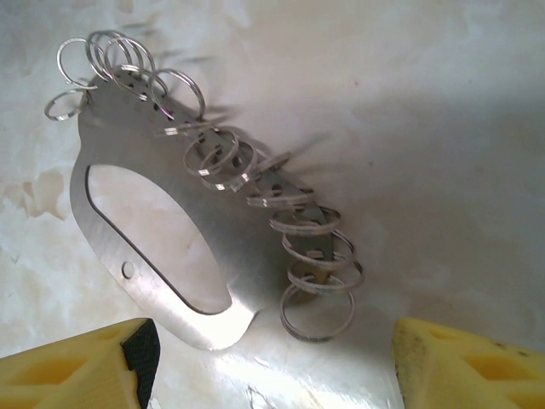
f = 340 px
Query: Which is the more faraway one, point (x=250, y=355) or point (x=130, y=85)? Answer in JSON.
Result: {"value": "point (x=130, y=85)"}
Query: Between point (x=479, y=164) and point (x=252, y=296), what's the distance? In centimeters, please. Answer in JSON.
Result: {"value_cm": 8.4}
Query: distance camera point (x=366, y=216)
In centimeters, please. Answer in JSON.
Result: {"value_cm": 10.5}
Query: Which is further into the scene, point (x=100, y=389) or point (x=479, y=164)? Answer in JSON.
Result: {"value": "point (x=479, y=164)"}
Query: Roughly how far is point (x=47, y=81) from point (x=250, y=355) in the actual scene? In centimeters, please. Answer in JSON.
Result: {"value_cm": 18.6}
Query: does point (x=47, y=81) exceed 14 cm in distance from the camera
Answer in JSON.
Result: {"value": true}
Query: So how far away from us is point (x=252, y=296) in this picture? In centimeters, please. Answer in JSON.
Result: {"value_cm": 12.2}
